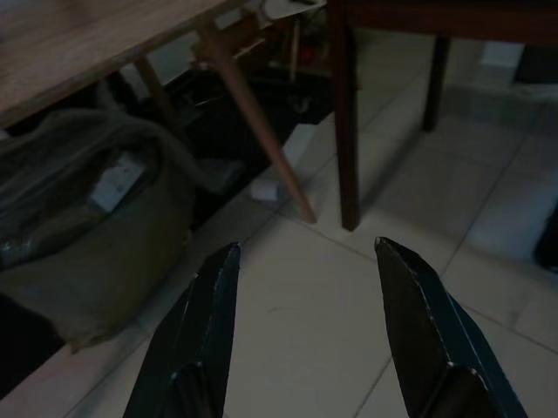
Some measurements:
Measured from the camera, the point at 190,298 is 3.2 inches away.
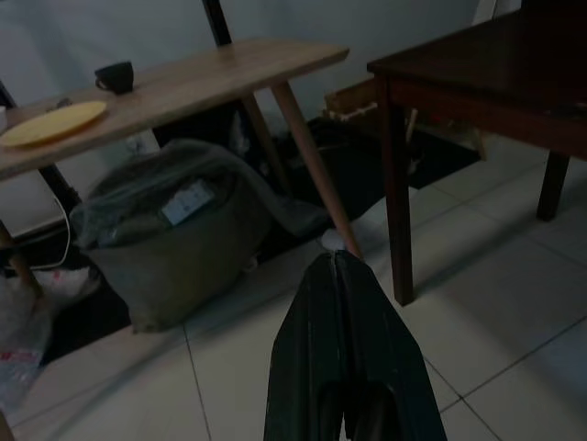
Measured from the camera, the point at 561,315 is 35.2 inches away.
